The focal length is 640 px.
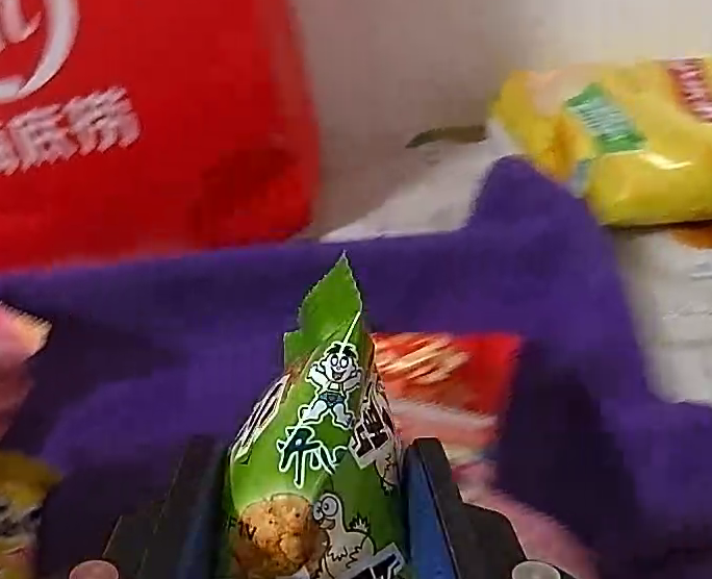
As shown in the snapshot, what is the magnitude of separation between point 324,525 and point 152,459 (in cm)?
14.6

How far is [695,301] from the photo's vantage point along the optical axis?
248mm

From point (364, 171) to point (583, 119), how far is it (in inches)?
5.39

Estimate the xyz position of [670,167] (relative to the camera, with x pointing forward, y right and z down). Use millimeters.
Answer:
(260, 142, -54)

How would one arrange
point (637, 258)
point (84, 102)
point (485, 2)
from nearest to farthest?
point (84, 102), point (637, 258), point (485, 2)

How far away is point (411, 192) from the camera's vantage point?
1.124 feet

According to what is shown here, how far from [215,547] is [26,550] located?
123 millimetres

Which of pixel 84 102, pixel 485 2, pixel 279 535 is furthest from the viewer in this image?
pixel 485 2

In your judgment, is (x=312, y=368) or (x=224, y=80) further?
(x=224, y=80)

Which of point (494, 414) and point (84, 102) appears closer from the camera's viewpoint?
point (494, 414)

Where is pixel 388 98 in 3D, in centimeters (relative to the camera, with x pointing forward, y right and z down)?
(38.0, 2.1, -11.6)

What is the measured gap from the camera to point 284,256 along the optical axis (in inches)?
9.91

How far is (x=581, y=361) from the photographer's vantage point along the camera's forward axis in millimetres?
201

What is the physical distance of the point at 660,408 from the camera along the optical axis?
0.536 feet

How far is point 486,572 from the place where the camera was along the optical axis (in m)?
0.080

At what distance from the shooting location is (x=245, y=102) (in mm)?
258

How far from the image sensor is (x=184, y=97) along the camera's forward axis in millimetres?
252

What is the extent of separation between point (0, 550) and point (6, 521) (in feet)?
0.037

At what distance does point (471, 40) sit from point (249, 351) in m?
0.230

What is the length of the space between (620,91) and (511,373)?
159mm

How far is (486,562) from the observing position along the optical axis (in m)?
0.083

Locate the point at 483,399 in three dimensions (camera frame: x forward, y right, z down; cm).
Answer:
(20.4, 4.2, 3.6)

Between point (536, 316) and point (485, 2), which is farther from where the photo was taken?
point (485, 2)
